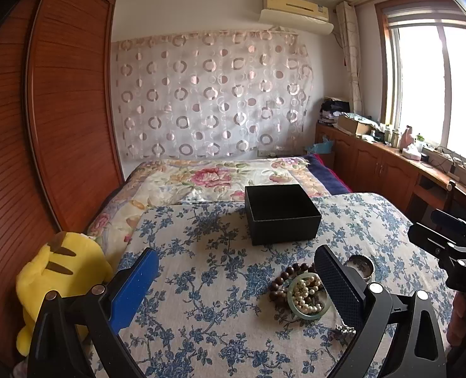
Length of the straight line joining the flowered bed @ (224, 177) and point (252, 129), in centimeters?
~109.7cm
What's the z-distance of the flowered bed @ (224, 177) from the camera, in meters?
~1.305m
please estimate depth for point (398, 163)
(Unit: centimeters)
~105.9cm
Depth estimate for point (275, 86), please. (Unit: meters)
~1.945m
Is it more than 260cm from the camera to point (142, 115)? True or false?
False
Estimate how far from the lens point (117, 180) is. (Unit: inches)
~47.4in
